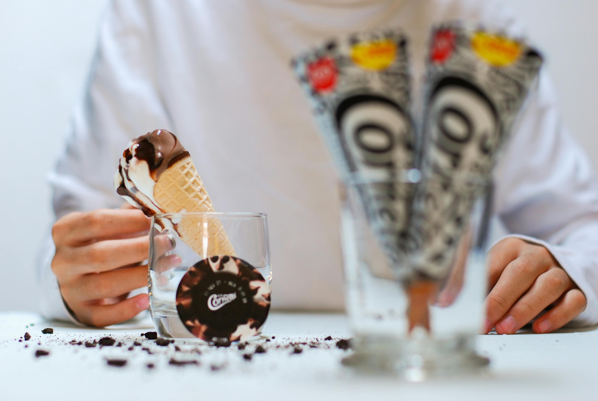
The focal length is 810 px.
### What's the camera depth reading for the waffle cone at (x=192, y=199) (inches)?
23.2 inches

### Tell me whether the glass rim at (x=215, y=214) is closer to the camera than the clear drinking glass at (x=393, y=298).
No

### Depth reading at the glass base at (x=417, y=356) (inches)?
17.3 inches

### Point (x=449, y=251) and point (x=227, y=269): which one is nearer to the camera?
Point (x=449, y=251)

